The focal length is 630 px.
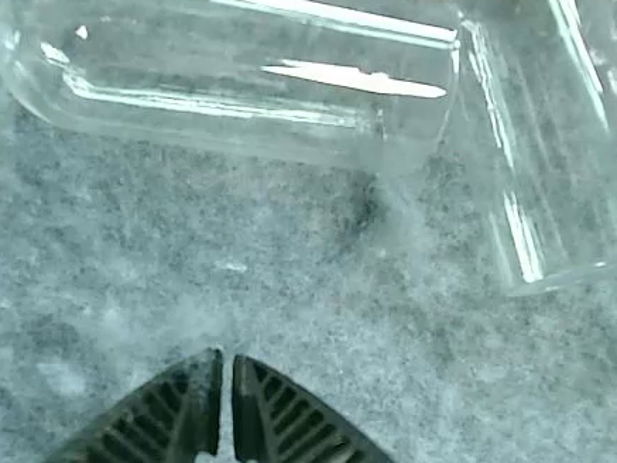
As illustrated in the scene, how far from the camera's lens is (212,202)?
0.15m

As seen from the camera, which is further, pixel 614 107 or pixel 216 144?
pixel 614 107

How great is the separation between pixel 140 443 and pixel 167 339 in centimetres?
4.6

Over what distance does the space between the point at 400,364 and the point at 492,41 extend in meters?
0.10

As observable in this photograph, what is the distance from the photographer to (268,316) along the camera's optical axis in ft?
0.50

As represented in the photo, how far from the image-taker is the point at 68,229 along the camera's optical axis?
0.473ft

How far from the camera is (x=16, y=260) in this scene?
0.457 ft

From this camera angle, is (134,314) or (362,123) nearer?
(134,314)

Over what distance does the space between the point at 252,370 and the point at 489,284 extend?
0.07m

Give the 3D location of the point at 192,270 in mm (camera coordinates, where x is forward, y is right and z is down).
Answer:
(150, -28, 9)

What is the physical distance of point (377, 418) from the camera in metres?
0.15

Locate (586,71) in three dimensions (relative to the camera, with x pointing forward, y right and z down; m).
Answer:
(0.195, 0.082, -0.047)

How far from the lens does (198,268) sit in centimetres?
15.0

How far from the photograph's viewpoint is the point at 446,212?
0.17m

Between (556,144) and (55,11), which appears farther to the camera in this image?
(556,144)

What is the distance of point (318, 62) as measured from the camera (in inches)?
6.77

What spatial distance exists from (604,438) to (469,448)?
0.04 m

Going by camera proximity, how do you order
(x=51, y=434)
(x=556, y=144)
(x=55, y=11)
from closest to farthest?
(x=51, y=434) → (x=55, y=11) → (x=556, y=144)

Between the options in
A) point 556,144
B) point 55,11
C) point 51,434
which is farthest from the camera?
point 556,144

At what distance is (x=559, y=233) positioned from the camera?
7.02 inches

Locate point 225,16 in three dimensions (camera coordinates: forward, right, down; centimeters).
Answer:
(16.8, -2.2, -5.6)

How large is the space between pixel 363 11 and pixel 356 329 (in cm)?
8.7
